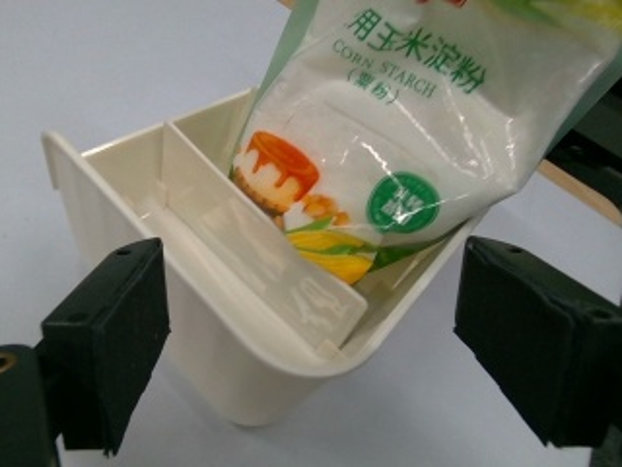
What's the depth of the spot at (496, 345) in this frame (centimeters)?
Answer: 8.8
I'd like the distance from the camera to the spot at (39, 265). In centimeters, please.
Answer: 19.0
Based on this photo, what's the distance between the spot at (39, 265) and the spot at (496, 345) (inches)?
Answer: 7.7
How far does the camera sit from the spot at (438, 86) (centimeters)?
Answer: 15.9
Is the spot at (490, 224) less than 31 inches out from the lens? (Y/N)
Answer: Y
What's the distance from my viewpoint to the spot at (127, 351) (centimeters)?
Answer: 7.2
